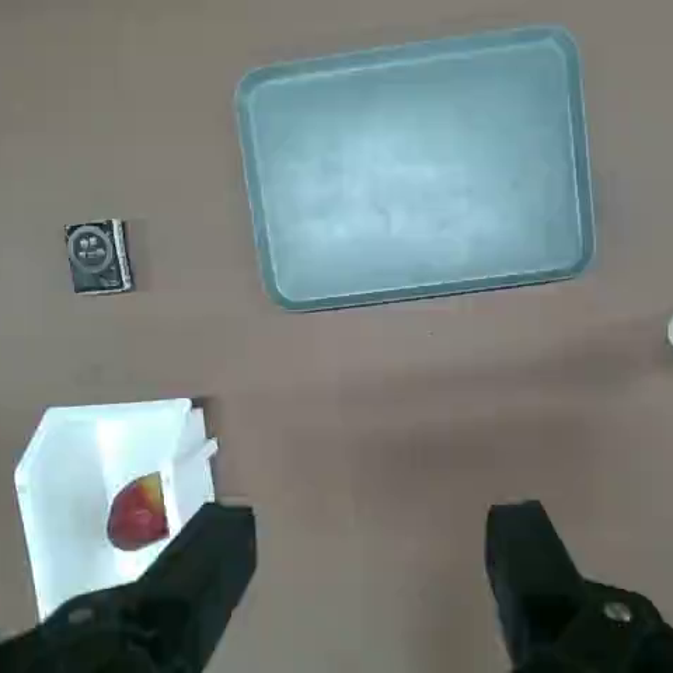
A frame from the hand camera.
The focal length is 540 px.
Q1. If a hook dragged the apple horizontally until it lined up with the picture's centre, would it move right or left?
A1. right

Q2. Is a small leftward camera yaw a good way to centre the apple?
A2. yes

